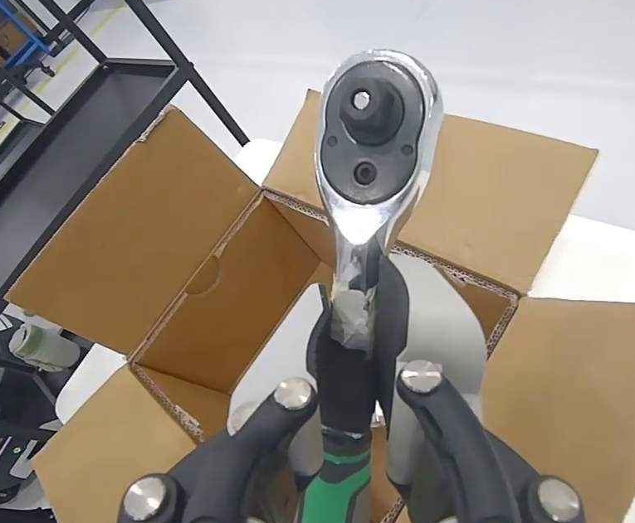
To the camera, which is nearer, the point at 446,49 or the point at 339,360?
the point at 339,360

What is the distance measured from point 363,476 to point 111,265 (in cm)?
34.5

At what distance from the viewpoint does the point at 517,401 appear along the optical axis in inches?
9.43

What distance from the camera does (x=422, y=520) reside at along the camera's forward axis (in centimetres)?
8.0

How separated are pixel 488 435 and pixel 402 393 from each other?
0.062 feet

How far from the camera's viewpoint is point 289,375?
0.302ft

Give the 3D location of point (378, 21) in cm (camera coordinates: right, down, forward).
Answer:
(28.5, -115.1, 191.3)

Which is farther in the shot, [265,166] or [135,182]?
[265,166]

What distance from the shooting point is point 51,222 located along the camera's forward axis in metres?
0.712

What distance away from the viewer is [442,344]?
0.093m

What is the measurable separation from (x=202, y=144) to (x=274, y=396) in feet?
1.215

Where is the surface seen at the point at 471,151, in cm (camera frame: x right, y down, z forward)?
(12.8, -8.9, 32.4)

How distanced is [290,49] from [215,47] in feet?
2.059

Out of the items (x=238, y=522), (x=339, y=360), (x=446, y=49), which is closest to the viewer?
(x=238, y=522)

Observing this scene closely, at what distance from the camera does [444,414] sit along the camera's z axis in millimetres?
75

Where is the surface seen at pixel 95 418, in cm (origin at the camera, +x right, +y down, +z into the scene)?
(-20.7, 14.9, 39.6)

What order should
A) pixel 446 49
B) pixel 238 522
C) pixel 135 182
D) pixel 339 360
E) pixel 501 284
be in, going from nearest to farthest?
pixel 238 522
pixel 339 360
pixel 501 284
pixel 135 182
pixel 446 49

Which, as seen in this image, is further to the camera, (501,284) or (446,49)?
(446,49)

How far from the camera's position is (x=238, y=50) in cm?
231.4

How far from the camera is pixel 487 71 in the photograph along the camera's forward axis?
4.853 feet

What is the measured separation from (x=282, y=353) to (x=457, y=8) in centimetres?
210.1

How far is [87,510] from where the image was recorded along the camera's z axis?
1.114 feet

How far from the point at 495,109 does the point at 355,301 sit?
4.939 ft
